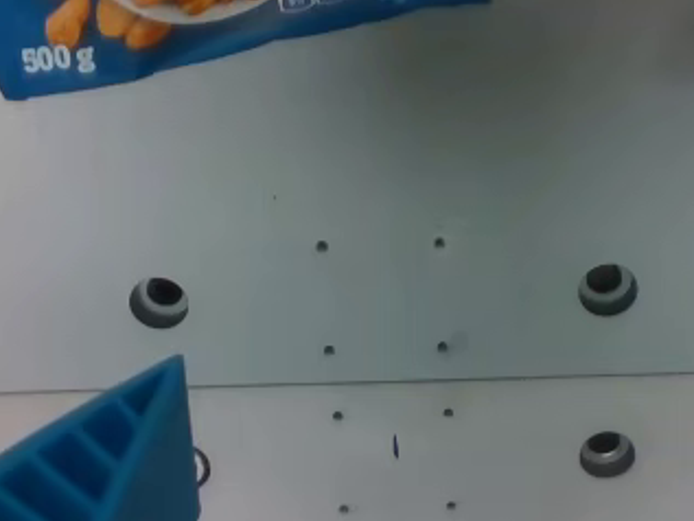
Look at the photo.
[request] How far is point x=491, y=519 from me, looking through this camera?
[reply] 45.1cm
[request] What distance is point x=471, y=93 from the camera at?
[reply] 38.7cm
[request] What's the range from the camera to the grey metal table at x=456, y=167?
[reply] 39.7cm
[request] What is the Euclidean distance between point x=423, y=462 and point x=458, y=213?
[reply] 9.2cm
